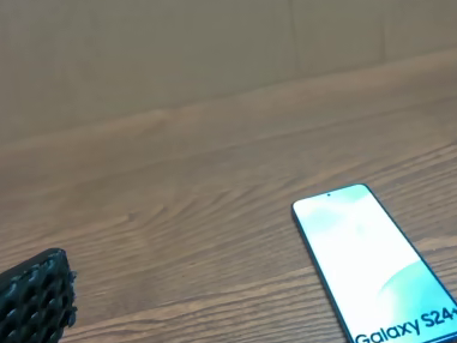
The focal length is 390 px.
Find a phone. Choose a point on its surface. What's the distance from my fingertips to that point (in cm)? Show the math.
Where the fingertips would meet: at (256, 269), depth: about 9.5 cm
Phone: at (396, 306), depth: about 25.3 cm
Forward = object depth - fingertip depth = 25.3 - 9.5 = 15.8 cm
Right of the fingertips: about 9.0 cm
Down from the fingertips: about 8.0 cm
Total distance = sqrt(forward^2 + right^2 + down^2) = sqrt(15.8^2 + 9.0^2 + 8.0^2) = 19.9 cm
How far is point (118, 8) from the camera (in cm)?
54.8
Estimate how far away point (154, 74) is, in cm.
59.7
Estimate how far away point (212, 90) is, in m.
0.623
